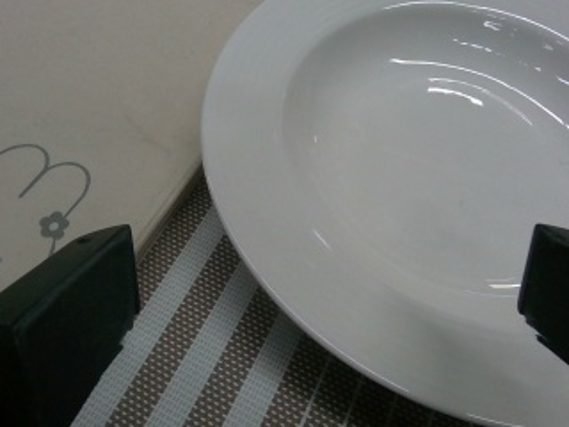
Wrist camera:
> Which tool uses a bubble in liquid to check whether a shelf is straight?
A spirit level
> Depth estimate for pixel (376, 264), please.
5.7in
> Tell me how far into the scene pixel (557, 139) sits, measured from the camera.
6.9in
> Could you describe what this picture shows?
A shiny white dish with a wide rim sits on a brown and pale striped woven surface. To the left is a flat cream-coloured item with a grey flower and curling lines on it. Dark gripper fingers poke in from the left and right edges.
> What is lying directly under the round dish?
A striped woven mat or cloth is under it.
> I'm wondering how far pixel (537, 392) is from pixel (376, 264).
2.4in
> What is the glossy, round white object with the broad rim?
It is an empty white plate or shallow bowl.
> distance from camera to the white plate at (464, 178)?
6.5in
